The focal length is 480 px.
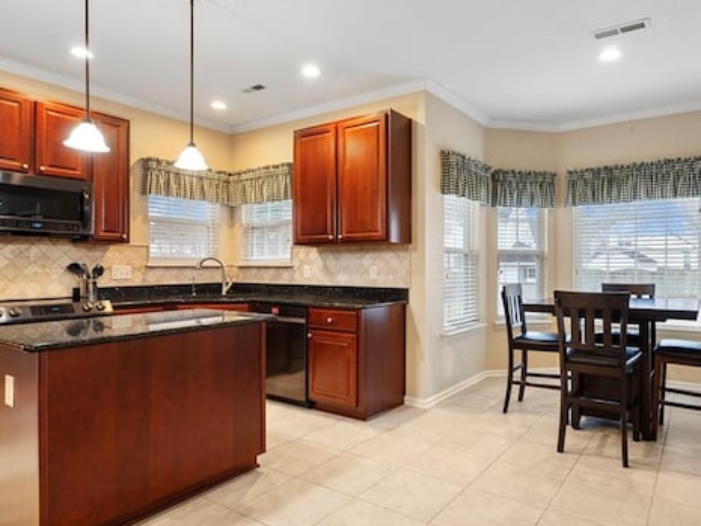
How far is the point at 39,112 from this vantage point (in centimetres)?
391

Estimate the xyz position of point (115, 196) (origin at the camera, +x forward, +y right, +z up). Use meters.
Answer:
(4.38, -2.02, 0.57)

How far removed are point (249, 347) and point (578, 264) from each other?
369 centimetres

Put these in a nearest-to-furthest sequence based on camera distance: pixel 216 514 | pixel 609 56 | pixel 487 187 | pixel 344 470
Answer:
pixel 216 514, pixel 344 470, pixel 609 56, pixel 487 187

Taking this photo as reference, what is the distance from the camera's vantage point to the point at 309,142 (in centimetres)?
441

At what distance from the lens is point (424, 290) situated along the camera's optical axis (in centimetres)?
399

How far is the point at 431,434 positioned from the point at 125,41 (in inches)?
138

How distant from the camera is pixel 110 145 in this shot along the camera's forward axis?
14.2ft

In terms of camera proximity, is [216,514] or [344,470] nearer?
[216,514]

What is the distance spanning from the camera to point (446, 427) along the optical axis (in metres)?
3.46

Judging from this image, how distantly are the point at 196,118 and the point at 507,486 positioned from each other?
4563mm

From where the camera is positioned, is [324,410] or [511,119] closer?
[324,410]

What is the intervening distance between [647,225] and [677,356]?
2.00 m

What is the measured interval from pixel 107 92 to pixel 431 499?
429 cm

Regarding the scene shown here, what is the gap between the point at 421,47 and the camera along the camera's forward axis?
341 centimetres

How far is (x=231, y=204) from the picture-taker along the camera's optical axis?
17.9 ft

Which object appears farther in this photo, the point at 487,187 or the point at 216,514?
the point at 487,187

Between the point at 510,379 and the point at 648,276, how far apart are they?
6.65ft

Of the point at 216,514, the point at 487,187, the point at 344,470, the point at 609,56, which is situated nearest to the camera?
the point at 216,514

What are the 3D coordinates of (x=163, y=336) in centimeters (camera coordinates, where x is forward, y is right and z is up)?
(238, -88, -36)

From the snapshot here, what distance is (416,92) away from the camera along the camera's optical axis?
407 centimetres

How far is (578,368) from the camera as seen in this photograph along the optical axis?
2.92 metres

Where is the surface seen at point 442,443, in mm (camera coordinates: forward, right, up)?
(3143, 627, -1223)
